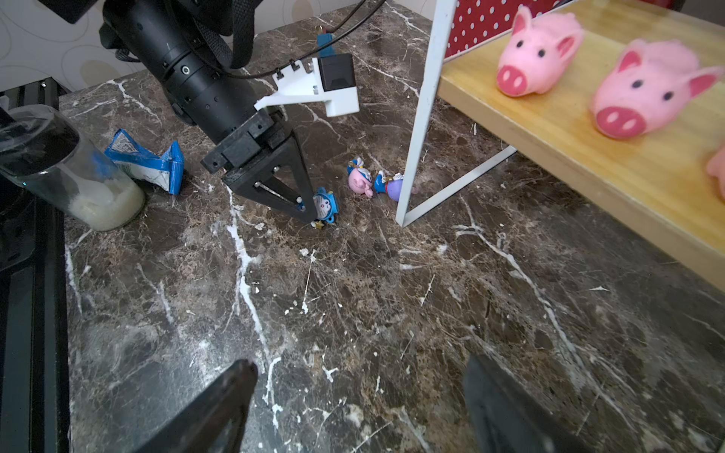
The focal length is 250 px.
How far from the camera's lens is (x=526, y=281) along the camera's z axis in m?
0.25

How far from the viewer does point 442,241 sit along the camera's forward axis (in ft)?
0.91

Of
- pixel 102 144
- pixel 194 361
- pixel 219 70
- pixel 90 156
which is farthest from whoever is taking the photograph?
pixel 102 144

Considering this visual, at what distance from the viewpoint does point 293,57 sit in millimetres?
492

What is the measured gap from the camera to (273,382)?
21.2 cm

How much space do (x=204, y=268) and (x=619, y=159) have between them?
12.91 inches

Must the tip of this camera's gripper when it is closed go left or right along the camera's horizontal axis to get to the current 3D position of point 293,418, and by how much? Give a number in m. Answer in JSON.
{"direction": "left", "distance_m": 0.054}

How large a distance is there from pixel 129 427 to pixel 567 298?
392mm

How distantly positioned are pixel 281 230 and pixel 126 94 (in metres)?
0.41

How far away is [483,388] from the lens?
82 mm

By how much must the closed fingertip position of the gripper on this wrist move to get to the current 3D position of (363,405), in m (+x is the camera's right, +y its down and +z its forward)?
(0.001, 0.084, 0.108)

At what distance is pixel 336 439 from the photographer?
192 millimetres

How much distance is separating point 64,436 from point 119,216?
19.1 cm

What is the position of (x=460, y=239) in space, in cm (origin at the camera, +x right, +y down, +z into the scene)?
(10.9, 1.6, 27.8)

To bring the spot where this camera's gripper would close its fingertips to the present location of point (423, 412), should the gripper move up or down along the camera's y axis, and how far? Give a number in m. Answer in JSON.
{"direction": "down", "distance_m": 0.087}

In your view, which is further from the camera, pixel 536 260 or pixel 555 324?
pixel 536 260

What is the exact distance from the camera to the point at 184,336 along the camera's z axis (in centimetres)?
23.2

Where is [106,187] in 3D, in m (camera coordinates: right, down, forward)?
(-0.272, -0.037, 0.269)

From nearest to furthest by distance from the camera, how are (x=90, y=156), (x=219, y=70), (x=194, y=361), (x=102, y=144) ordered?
(x=219, y=70) → (x=194, y=361) → (x=90, y=156) → (x=102, y=144)

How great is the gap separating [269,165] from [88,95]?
47.7 centimetres

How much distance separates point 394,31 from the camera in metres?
0.54

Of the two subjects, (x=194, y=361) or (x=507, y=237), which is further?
(x=507, y=237)

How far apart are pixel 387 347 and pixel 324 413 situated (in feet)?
0.23

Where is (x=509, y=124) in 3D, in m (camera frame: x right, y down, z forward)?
(0.077, -0.048, 0.131)

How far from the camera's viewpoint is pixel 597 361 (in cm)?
21.5

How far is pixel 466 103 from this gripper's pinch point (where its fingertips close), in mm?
140

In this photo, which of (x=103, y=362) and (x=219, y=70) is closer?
(x=219, y=70)
